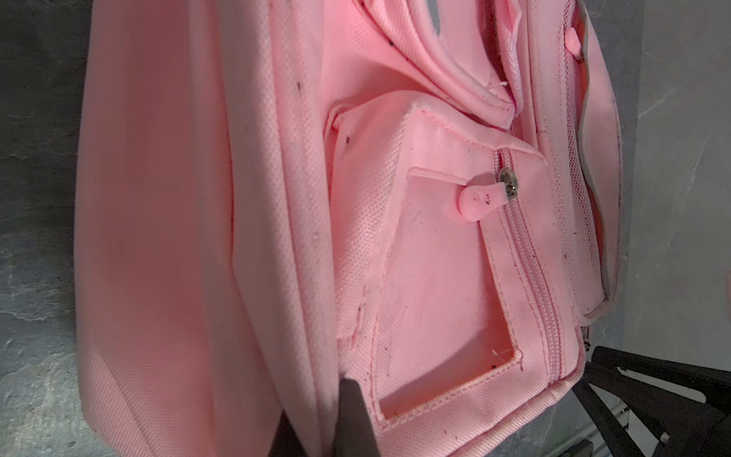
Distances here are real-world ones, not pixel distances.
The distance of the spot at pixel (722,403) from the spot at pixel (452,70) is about 9.3 in.
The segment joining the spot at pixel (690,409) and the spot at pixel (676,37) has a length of 30.9 in.
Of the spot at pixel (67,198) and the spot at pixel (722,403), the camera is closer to the spot at pixel (67,198).
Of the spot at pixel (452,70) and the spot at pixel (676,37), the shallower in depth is the spot at pixel (452,70).
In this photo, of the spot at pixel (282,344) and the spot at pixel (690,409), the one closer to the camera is the spot at pixel (282,344).
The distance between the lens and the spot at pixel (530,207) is 8.9 in.
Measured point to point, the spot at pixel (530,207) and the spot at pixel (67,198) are 9.1 in apart.
